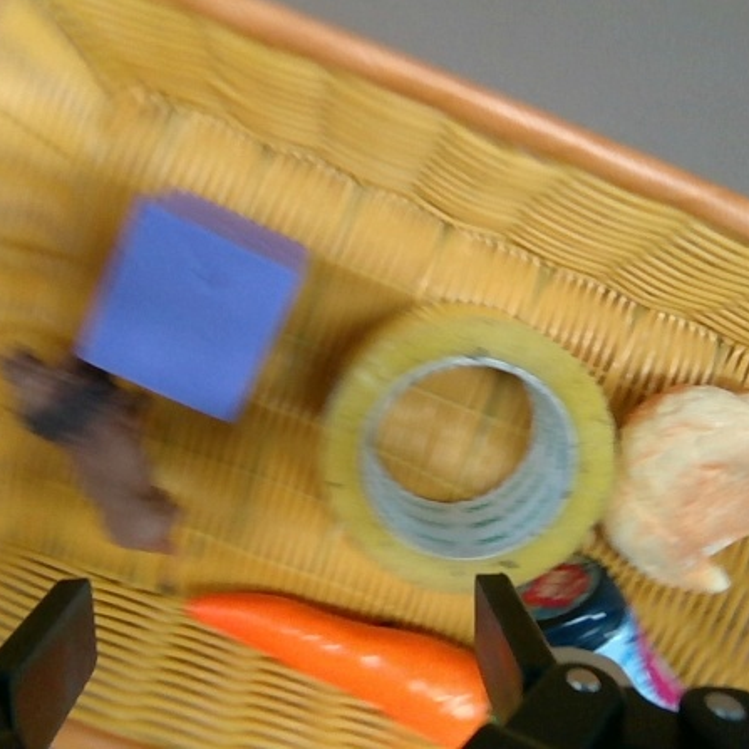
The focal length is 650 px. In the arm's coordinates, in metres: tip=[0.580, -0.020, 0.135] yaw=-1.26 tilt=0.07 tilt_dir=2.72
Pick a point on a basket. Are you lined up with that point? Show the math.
Basket: pixel (92, 77)
Spot straight below the gripper: (314, 435)
Error right in the image ≈ -0.083 m
Error up in the image ≈ 0.150 m
Image right, in the arm's axes = (cos(yaw), sin(yaw)) = (cos(-1.26), sin(-1.26)) = (0.306, -0.952)
Image up, in the arm's axes = (-sin(yaw), cos(yaw)) = (0.952, 0.306)
Move = error right × image right + error up × image up = -0.083 × (0.306, -0.952) + 0.150 × (0.952, 0.306) = (0.117, 0.125) m
New position = tip + move = (0.580, -0.020) + (0.117, 0.125) = (0.697, 0.105) m
Distance to move = √(0.117² + 0.125²) = 0.171 m
Lined up (within 0.02 m)? 0.171 ≥ 0.02, so no
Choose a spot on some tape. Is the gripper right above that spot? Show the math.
Tape: pixel (528, 523)
Spot straight below the gripper: (314, 435)
Error right in the image ≈ 0.087 m
Error up in the image ≈ -0.025 m
Image right, in the arm's axes = (cos(yaw), sin(yaw)) = (cos(-1.26), sin(-1.26)) = (0.306, -0.952)
Image up, in the arm's axes = (-sin(yaw), cos(yaw)) = (0.952, 0.306)
Move = error right × image right + error up × image up = 0.087 × (0.306, -0.952) + (-0.025) × (0.952, 0.306) = (0.003, -0.090) m
New position = tip + move = (0.580, -0.020) + (0.003, -0.090) = (0.583, -0.110) m
Distance to move = √(0.003² + (-0.090)²) = 0.090 m
Lined up (within 0.02 m)? 0.090 ≥ 0.02, so no
